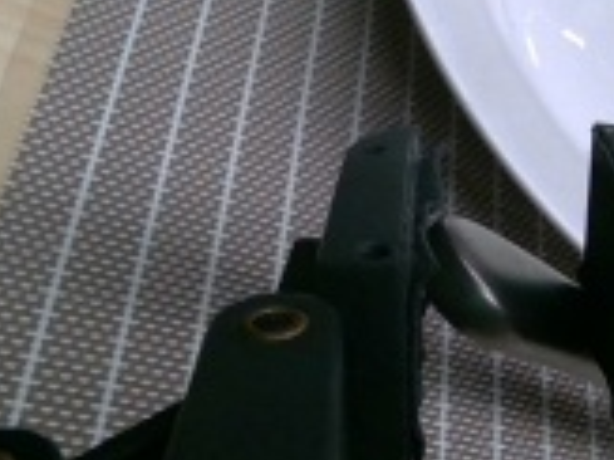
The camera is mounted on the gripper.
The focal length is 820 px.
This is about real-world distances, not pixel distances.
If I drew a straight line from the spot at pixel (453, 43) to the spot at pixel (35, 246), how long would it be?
84 mm

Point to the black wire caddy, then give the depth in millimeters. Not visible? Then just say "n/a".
n/a

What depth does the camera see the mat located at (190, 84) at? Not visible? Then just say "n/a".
173 mm

